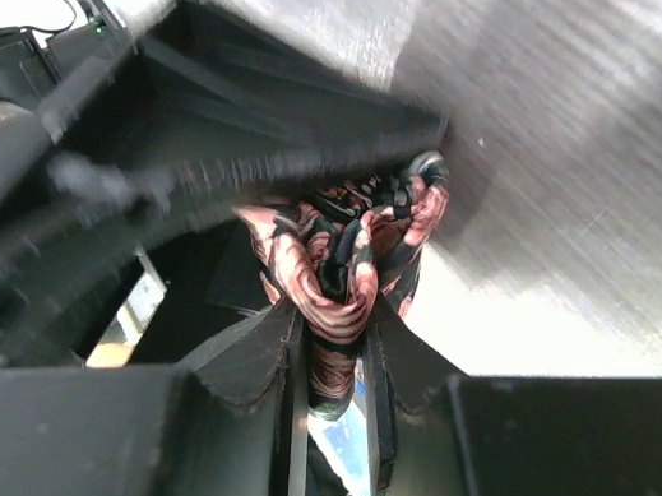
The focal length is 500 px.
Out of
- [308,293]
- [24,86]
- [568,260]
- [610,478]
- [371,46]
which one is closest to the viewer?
[610,478]

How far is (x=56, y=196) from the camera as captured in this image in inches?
4.12

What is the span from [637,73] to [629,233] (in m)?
0.04

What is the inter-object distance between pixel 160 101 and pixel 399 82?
6.9 cm

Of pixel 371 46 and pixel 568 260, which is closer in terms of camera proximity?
pixel 568 260

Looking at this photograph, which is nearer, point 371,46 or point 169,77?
point 169,77

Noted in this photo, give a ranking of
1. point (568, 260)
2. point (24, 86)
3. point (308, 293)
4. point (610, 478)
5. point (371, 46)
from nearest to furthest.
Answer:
point (610, 478) → point (308, 293) → point (568, 260) → point (371, 46) → point (24, 86)

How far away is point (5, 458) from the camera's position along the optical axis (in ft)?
0.10

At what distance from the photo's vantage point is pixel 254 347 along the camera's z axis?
0.313 feet

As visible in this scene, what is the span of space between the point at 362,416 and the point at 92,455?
0.43m

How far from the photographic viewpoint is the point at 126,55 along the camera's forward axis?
0.12 m

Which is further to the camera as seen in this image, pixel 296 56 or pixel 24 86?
pixel 24 86

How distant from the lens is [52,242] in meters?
0.10

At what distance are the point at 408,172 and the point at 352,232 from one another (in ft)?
0.09

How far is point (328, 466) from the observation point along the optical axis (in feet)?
3.22

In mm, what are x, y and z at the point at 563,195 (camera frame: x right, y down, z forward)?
(55, -12, 116)

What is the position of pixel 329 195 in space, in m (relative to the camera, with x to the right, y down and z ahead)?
(0.000, -0.014, 0.133)

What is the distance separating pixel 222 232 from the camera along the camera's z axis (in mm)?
191

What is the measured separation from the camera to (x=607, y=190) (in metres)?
0.10

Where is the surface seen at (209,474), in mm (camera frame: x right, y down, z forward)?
(-11, 20, 45)

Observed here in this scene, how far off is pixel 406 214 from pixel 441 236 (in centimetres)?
5.2

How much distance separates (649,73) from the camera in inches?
3.34

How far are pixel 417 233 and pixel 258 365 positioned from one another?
0.06m
